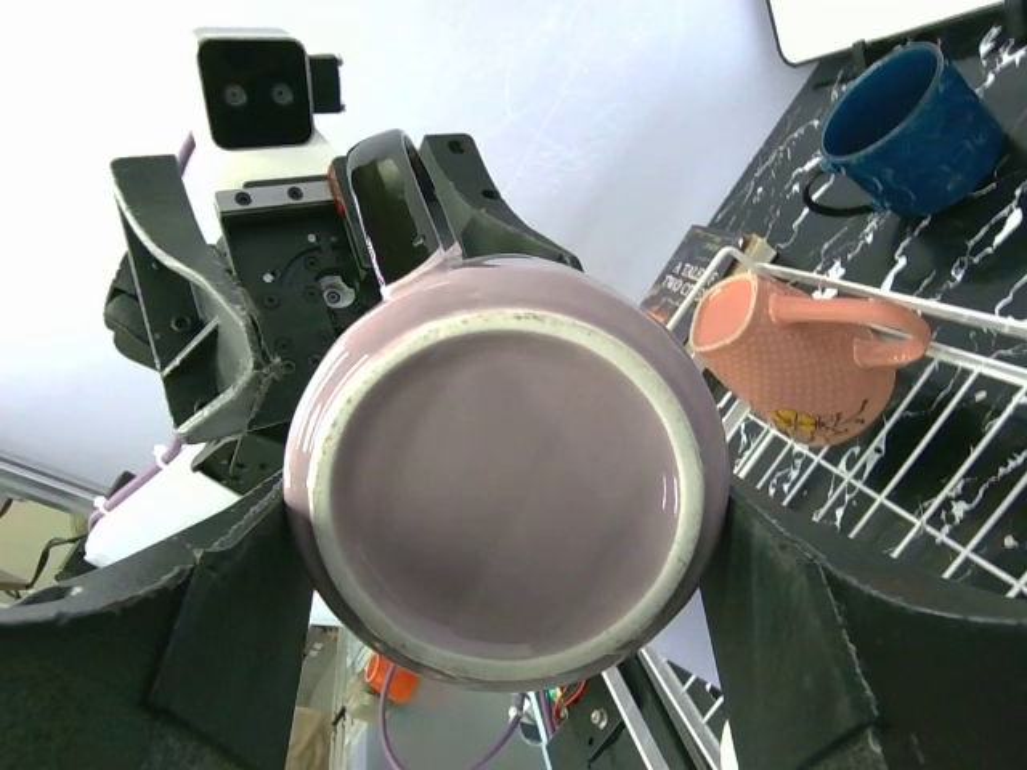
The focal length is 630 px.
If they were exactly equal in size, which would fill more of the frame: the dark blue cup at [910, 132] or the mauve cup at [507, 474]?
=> the mauve cup
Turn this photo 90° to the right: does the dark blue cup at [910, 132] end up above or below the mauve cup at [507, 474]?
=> below
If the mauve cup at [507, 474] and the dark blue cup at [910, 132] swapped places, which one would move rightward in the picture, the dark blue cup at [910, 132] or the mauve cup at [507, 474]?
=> the mauve cup
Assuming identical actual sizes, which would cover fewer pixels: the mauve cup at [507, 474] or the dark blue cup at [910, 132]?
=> the dark blue cup
